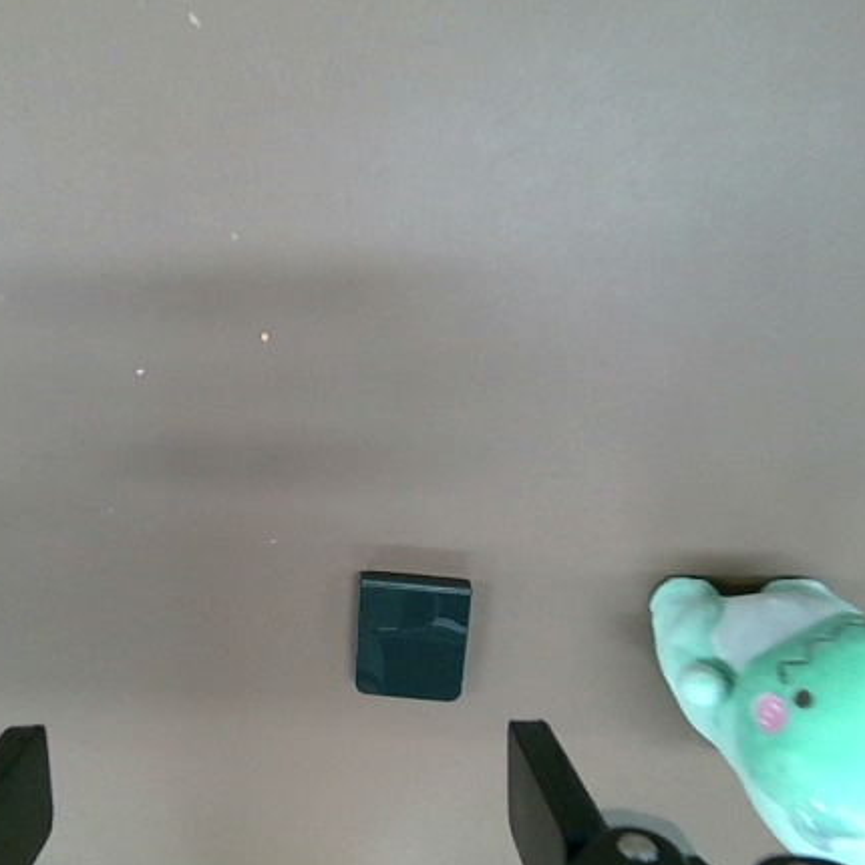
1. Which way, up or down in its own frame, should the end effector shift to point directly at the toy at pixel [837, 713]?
down
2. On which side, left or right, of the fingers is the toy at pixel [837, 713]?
right
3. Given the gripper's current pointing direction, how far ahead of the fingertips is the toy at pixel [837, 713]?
approx. 15.3cm
